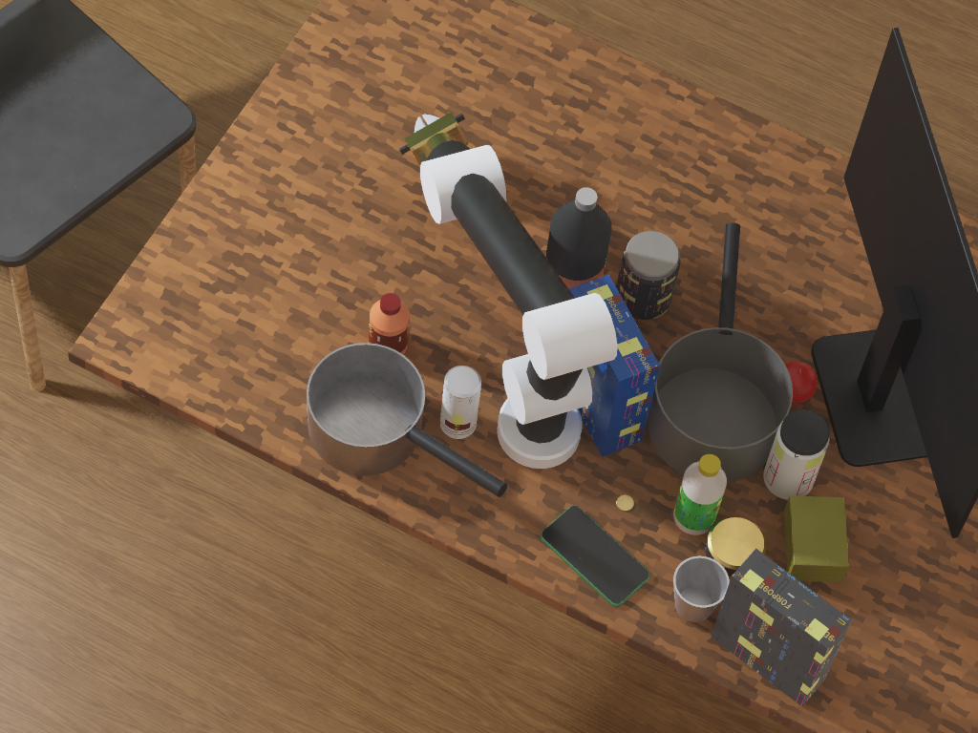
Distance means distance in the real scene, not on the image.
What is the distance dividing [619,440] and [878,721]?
0.546 metres

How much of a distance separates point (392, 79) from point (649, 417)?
28.45 inches

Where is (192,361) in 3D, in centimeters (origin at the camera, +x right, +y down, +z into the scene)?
(-43.8, -0.8, 389.3)

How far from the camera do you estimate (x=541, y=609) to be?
4626 mm

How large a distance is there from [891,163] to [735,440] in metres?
0.473

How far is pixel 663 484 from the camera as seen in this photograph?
151.28 inches

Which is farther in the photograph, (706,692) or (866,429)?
(706,692)

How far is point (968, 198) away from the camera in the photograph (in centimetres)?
511.2

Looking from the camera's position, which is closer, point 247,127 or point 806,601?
point 806,601

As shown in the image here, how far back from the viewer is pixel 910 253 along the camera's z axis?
3.688m

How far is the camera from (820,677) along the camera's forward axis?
364.8 cm

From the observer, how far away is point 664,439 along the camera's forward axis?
3816mm

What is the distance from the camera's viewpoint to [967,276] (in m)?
3.465

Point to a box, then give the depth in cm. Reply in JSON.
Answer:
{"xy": [779, 627], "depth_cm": 355.9}

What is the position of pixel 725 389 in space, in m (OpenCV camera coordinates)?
(0.351, 0.035, 3.922)

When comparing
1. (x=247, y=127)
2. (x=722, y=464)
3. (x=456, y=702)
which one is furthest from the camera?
(x=456, y=702)

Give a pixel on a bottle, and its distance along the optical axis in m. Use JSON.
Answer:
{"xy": [390, 323], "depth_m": 3.834}

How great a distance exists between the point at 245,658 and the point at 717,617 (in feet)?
3.788

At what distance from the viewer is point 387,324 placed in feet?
12.584
